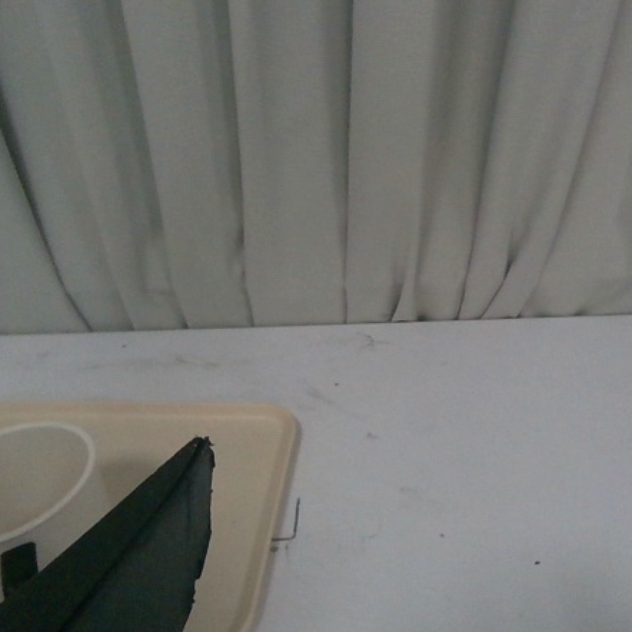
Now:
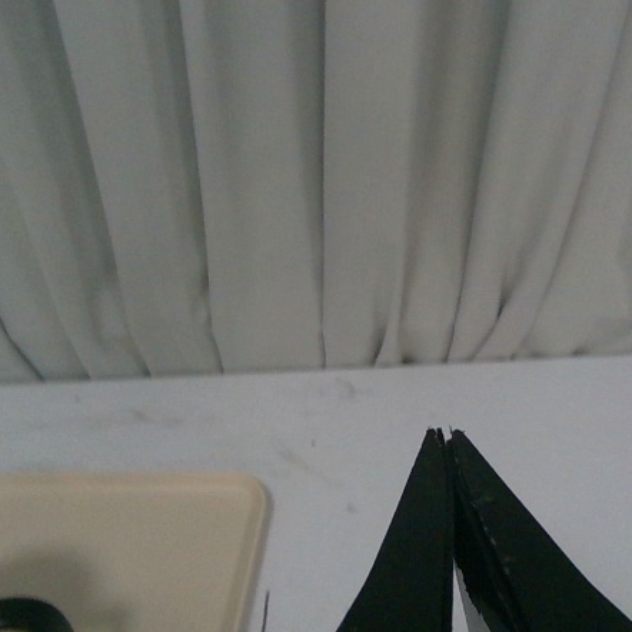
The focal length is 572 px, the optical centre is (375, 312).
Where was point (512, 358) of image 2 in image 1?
[519, 316]
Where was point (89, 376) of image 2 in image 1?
[133, 327]
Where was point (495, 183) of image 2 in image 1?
[502, 148]
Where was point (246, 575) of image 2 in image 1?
[280, 484]
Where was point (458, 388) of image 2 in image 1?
[468, 340]
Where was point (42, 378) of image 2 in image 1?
[91, 328]
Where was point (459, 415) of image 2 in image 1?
[469, 363]
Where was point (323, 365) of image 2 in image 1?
[345, 319]
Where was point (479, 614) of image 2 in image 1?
on the gripper
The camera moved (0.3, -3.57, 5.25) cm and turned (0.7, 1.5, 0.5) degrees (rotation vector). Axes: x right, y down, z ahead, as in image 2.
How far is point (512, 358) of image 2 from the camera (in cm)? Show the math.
Match in image 1: (519, 316)
Lens distortion: small
With the camera's turn undone = (519, 316) rotated by (-0.7, -1.5, -0.5) degrees = (503, 322)
Parallax in y = 322 - 358 = -36 px
Pixels from centre = 322 - 312 = 10 px
Depth = (focal length · move down - pixels from centre · move ahead) / parallax = (572 · (-3.57) - 10 · 5.25) / (-36) = (-2042.04 - 52.5) / (-36) = -2094.54 / (-36) = 58.2 cm
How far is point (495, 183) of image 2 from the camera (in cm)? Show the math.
Match in image 1: (502, 148)
Lens distortion: small
With the camera's turn undone = (502, 148) rotated by (-0.7, -1.5, -0.5) degrees = (485, 155)
Parallax in y = 155 - 183 = -28 px
Pixels from centre = 155 - 312 = -157 px
Depth = (focal length · move down - pixels from centre · move ahead) / parallax = (572 · (-3.57) - (-157) · 5.25) / (-28) = (-2042.04 - (-824.25)) / (-28) = -1217.79 / (-28) = 43.5 cm
